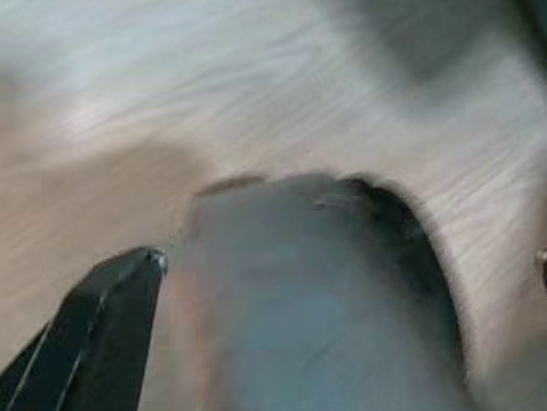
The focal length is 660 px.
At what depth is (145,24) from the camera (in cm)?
49.3

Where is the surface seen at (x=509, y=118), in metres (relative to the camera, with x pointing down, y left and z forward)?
(-0.074, -0.199, 0.543)

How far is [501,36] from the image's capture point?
21.69 inches

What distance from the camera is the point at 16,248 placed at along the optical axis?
0.462 metres

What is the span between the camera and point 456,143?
1.740 ft

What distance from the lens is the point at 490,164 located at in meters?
0.534

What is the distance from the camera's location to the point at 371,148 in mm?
516

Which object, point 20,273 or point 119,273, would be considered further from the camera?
point 20,273

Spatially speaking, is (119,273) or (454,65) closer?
(119,273)

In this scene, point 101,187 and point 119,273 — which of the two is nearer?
point 119,273

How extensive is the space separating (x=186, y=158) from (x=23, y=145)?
0.115 metres

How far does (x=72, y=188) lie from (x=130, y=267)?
1.275ft

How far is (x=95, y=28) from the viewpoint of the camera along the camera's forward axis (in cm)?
48.7

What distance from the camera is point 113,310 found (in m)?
0.092

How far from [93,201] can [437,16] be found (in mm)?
315

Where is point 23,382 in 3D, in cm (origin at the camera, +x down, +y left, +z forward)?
(2.0, 2.9, 7.7)

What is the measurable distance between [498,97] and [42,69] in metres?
0.363

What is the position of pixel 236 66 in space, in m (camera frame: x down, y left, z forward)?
(-0.108, 0.028, 0.503)

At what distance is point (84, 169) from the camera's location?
47.5cm

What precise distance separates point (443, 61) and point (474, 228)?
14.1cm

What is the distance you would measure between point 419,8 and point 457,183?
150mm
